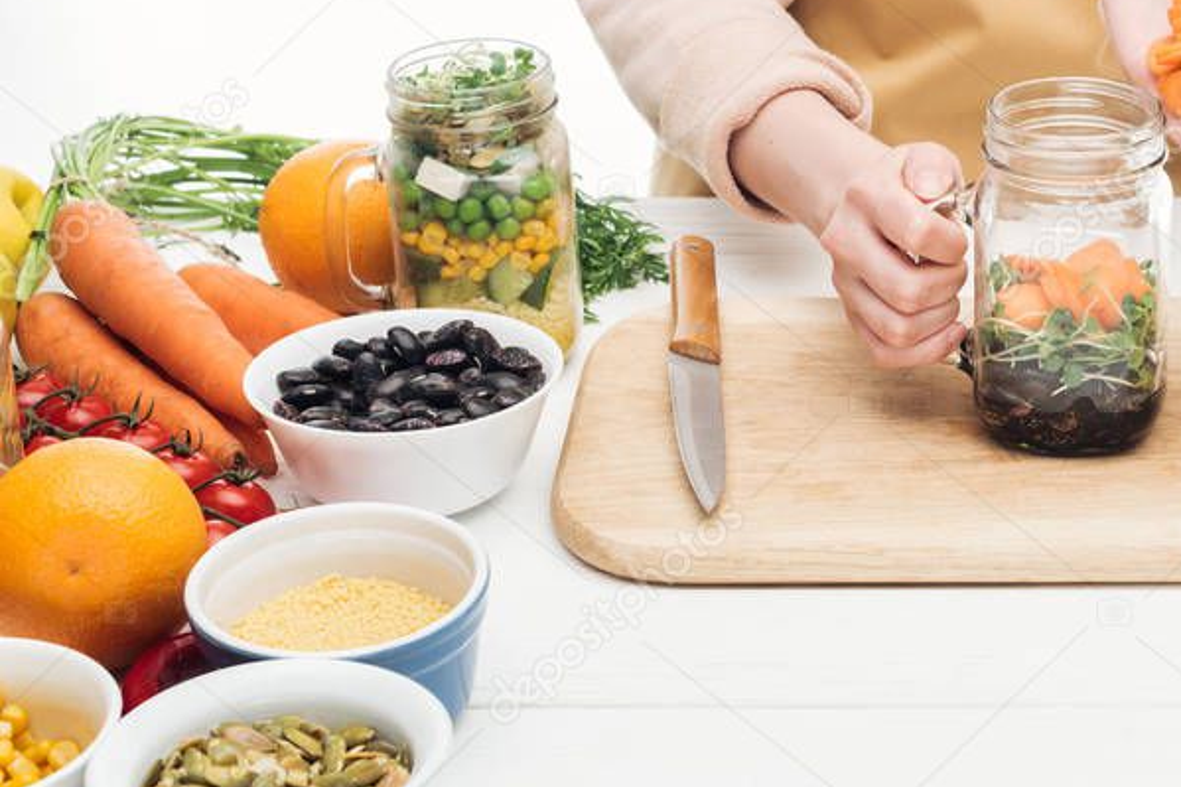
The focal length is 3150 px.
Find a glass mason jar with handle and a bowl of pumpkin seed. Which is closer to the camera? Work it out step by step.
Glass mason jar with handle: pixel (1067, 267), depth ~ 117.6 cm
Bowl of pumpkin seed: pixel (282, 784), depth ~ 93.6 cm
Comparison: 93.6 < 117.6
Closer to the camera: bowl of pumpkin seed
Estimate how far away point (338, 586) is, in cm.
105.4
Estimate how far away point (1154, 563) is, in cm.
111.9
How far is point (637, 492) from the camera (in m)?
1.16
